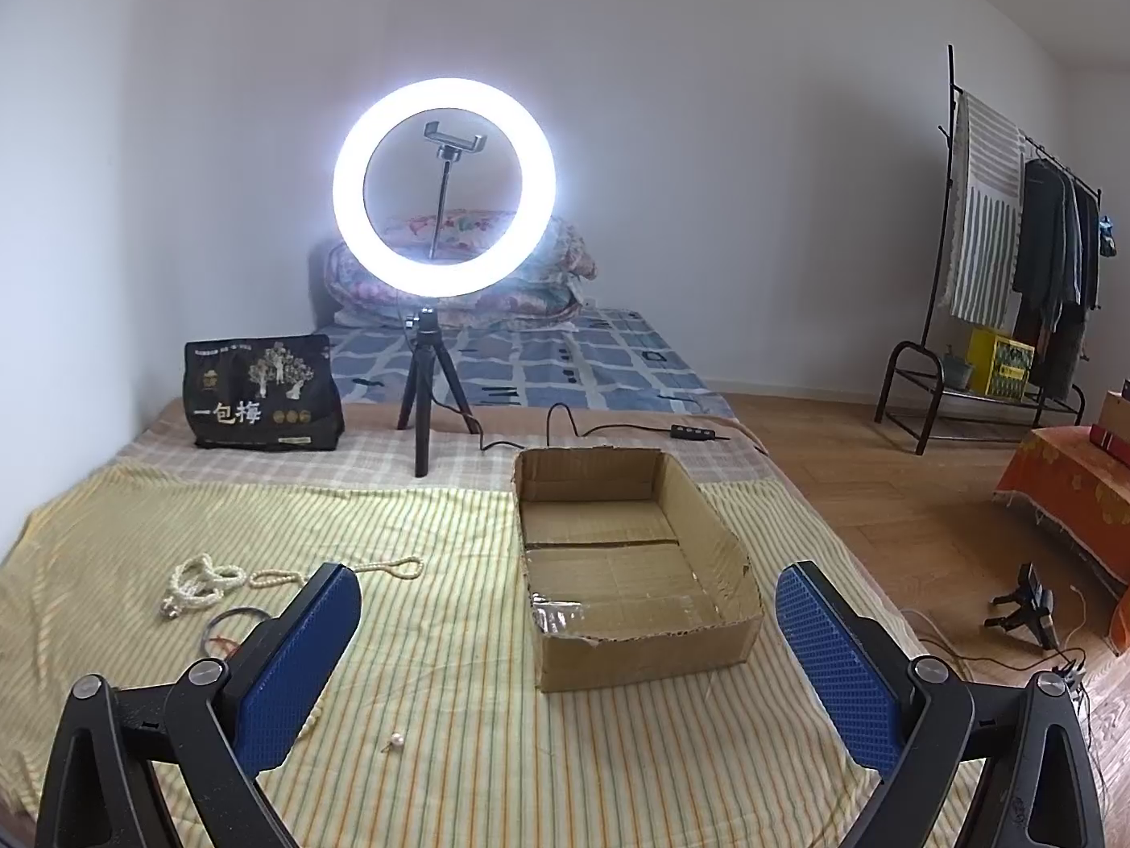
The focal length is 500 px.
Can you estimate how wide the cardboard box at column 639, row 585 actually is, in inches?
I'd estimate 7.5 in.
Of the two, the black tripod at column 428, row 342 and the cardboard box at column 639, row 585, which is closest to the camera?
The cardboard box is the nearer one.
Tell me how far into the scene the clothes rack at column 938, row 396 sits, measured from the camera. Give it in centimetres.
145.2 cm from the camera.
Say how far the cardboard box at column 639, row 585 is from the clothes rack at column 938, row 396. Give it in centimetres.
About 167.9 cm.
